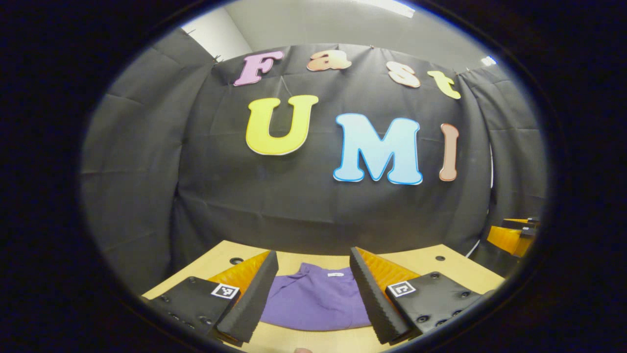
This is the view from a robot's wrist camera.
> how far between the small white tag at pixel [335, 274] and the point at [364, 232]
Reply in plain English.
The real-world distance between the small white tag at pixel [335, 274] and the point at [364, 232] is approximately 258 mm.
> Distance of the point at [358, 146] relative to the point at [189, 122]? Reply in plain English.
The point at [189, 122] and the point at [358, 146] sit about 1107 mm from each other.
> What depth does the camera see the point at [346, 73] at? Reply in plain English.
The distance from the camera to the point at [346, 73] is 669 mm.
> Verify: the point at [364, 232] has smaller depth from the camera than the small white tag at pixel [335, 274].
no
> Estimate the distance from the camera to the point at [358, 146]. Reply in plain English.
The z-distance from the camera to the point at [358, 146] is 644 mm.
> camera to the point at [206, 116] distance pls
Reply in plain English.
The z-distance from the camera to the point at [206, 116] is 752 mm.
